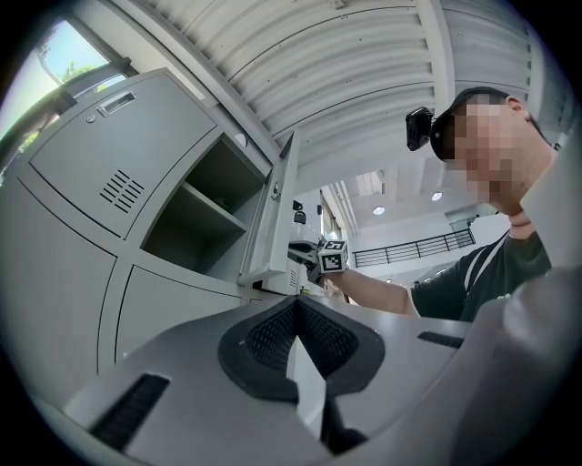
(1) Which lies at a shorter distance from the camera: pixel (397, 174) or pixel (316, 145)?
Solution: Comparing how far pixel (397, 174) and pixel (316, 145) are from the camera, the nearer is pixel (316, 145).
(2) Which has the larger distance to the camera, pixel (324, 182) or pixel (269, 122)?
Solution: Between pixel (324, 182) and pixel (269, 122), the one lying at greater depth is pixel (324, 182).
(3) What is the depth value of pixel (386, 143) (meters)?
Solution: From where the picture was taken, pixel (386, 143) is about 1.16 metres away.
